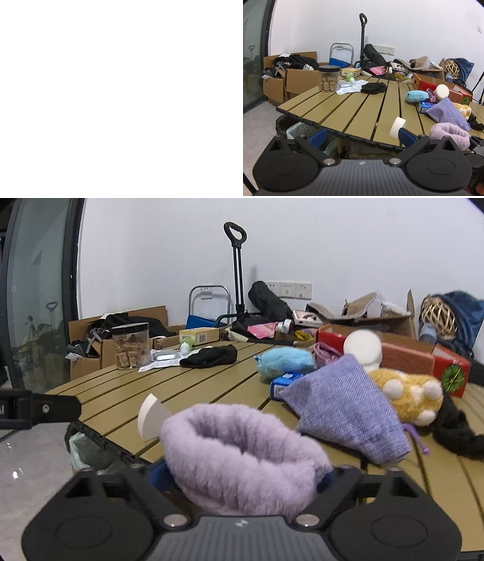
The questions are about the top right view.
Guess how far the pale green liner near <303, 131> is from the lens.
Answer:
467 mm
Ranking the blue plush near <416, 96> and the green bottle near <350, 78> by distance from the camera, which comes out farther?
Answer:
the green bottle
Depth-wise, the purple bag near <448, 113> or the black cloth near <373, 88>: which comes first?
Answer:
the purple bag
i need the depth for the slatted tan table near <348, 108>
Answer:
313 mm
